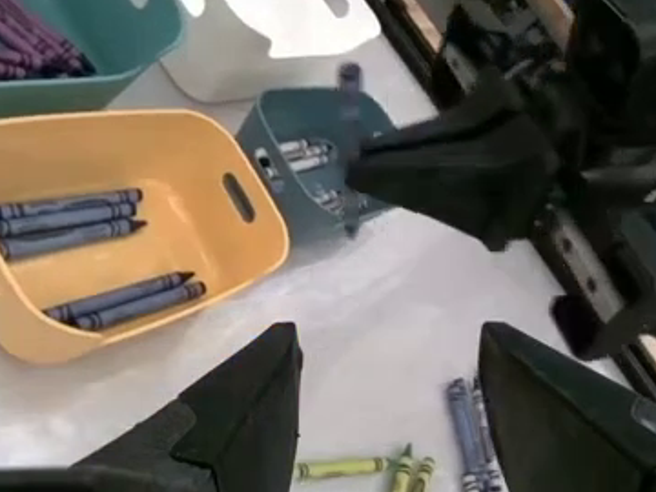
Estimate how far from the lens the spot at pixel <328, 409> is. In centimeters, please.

I'd say 37.7 cm.

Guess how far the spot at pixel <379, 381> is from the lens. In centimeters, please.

About 42.4 cm from the camera.

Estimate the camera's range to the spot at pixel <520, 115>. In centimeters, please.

The depth is 25.0 cm.

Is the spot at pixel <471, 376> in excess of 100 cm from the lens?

Nope.

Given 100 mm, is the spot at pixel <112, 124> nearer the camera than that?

Nope.

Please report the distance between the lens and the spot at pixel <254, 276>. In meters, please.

Looks like 0.335 m.

